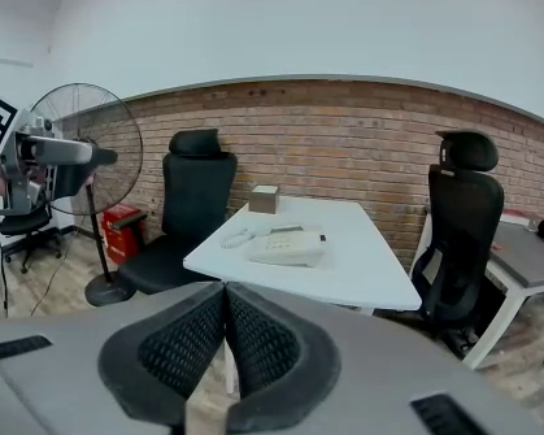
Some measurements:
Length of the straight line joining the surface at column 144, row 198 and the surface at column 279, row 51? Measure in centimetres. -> 151.2 centimeters
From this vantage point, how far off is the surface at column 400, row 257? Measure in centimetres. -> 129.2 centimeters
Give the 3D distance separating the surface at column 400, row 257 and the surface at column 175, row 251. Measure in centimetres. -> 145.0 centimeters
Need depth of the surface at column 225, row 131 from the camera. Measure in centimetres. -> 117.5 centimeters
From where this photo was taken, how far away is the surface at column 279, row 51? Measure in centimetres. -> 85.8 centimeters
